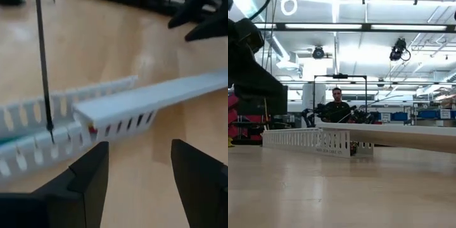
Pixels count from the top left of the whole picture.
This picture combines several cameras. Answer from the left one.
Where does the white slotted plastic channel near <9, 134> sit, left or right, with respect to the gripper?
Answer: Left
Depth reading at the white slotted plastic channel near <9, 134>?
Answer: 21.3 centimeters
